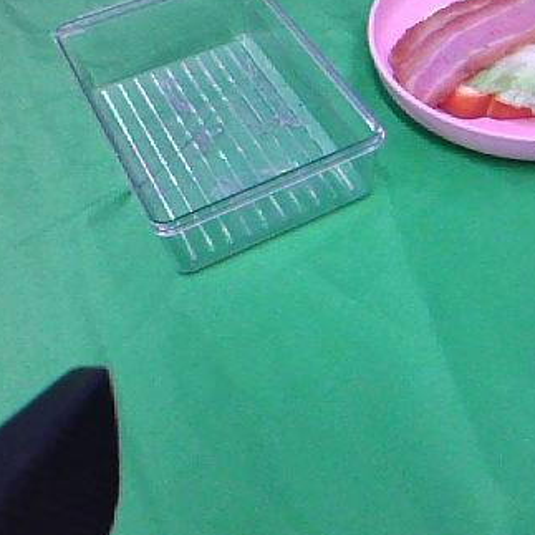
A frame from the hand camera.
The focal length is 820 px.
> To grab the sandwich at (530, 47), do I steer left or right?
Right.
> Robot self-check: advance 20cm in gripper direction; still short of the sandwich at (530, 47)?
Yes.
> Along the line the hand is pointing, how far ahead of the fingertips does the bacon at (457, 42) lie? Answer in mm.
About 405mm.
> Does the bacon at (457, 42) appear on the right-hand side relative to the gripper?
Yes.
